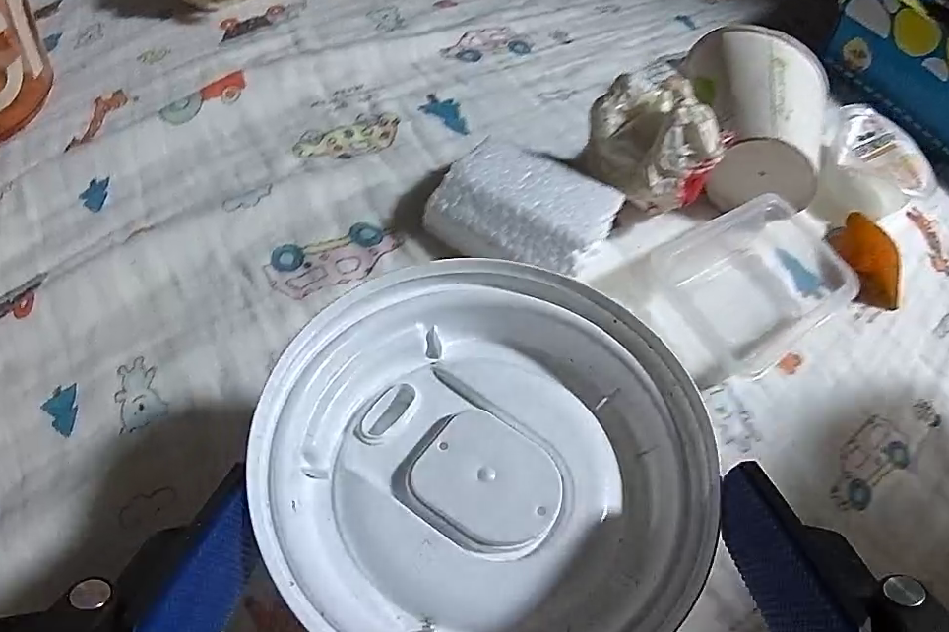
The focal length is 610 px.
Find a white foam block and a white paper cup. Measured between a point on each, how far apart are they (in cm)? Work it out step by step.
White foam block: pixel (506, 201), depth ≈ 22.0 cm
White paper cup: pixel (769, 81), depth ≈ 24.6 cm
Gap across the image ≈ 13.9 cm
Depth gap = 24.6 − 22.0 = 2.6 cm
Straight-line distance = √(gap across the image² + depth gap²) = √(13.9² + 2.6²) = 14.1 cm
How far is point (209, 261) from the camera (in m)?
0.217
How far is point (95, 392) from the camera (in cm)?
18.0
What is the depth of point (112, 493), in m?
0.163
